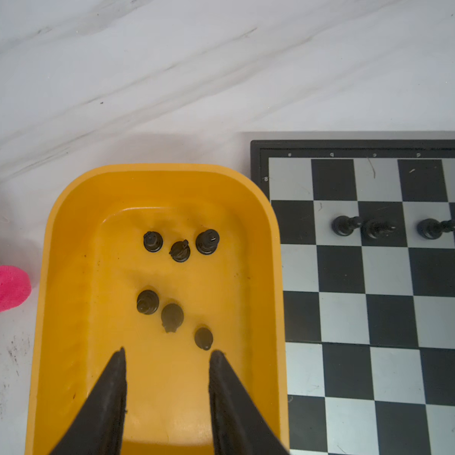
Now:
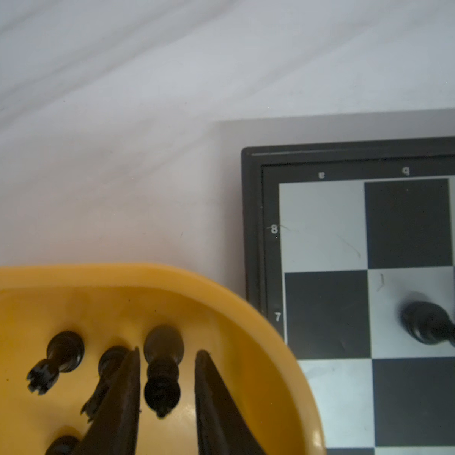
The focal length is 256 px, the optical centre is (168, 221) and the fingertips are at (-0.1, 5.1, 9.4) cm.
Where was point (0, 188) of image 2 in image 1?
[123, 158]
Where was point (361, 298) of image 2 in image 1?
[310, 214]
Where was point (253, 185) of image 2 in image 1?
[256, 157]
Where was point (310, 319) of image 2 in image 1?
[283, 223]
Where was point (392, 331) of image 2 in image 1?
[326, 231]
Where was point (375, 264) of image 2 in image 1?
[317, 198]
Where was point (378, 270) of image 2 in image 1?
[319, 201]
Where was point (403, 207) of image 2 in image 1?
[331, 171]
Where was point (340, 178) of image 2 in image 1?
[299, 156]
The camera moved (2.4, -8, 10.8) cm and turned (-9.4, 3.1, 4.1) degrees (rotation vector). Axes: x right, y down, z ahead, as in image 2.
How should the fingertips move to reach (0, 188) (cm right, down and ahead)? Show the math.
In image 1: (123, 158)
Lens distortion: small
With the camera's turn undone = (123, 158) rotated by (9.4, -3.1, -4.1) degrees = (99, 114)
Disparity in x = 99 - 0 = 99 px
Pixels from centre = 99 - 168 = -69 px
Depth = (focal length * move right - pixels from centre * move ahead) / disparity = (256 * 2.4 - (-69) * 10.8) / 99 = (614.4 - (-745.2)) / 99 = 1359.6 / 99 = 13.7 cm
Right of the camera = (x - centre x) * depth / focal length = (0 - 168) * 13.7 / 256 = -9.0 cm
Down from the camera = (y - centre y) * depth / focal length = (188 - 221) * 13.7 / 256 = -1.8 cm
Offset = (right, down, depth) - fingertips = (-9.0, -1.8, 13.7) - (-0.1, 5.1, 9.4) = (-8.9, -6.9, 4.3) cm
Between the fingers? no
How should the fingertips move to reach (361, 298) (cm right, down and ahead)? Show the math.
In image 1: (310, 214)
Lens distortion: small
With the camera's turn undone = (310, 214) rotated by (9.4, -3.1, -4.1) degrees = (293, 163)
Disparity in y = 163 - 298 = -135 px
Pixels from centre = 163 - 221 = -58 px
Depth = (focal length * move down - pixels from centre * move ahead) / disparity = (256 * (-8) - (-58) * 10.8) / (-135) = (-2048 - (-626.4)) / (-135) = -1421.6 / (-135) = 10.5 cm
Right of the camera ~ 7.9 cm
Down from the camera ~ 3.0 cm
Offset = (right, down, depth) - fingertips = (7.9, 3.0, 10.5) - (-0.1, 5.1, 9.4) = (8.0, -2.1, 1.1) cm
Between the fingers? no
